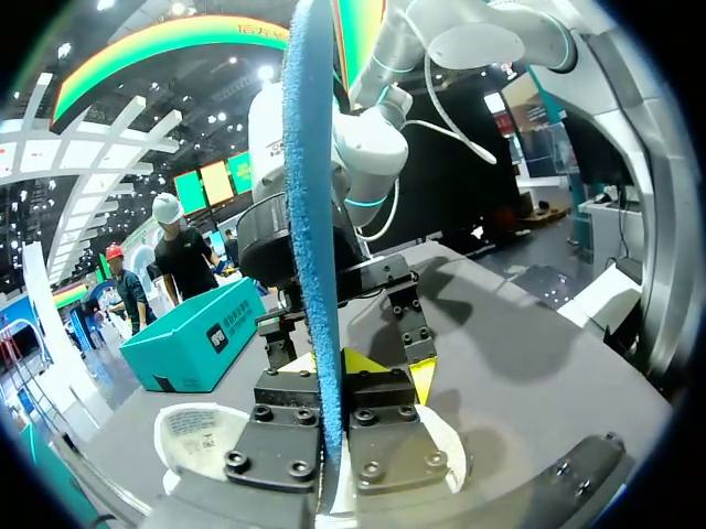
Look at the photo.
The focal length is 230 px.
how far away is the point at (x=163, y=355) from the camera in this shot
A: 0.34 metres
B: 0.11 metres
C: 0.61 metres
D: 0.19 metres
A
Please estimate how far the point at (x=489, y=114) lies from the point at (x=222, y=78).
A: 5.23 metres
B: 3.70 metres
C: 2.61 metres
A
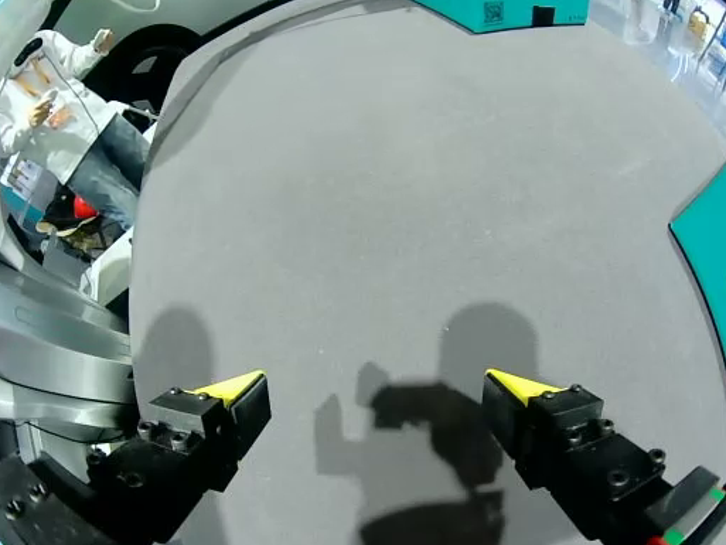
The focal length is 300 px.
how far away is the point at (x=484, y=111) from the camera in this shot
A: 0.48 metres
B: 0.28 metres
B
Please estimate how far the point at (x=378, y=387) lies from the point at (x=474, y=179).
A: 0.20 metres
B: 0.12 metres
A
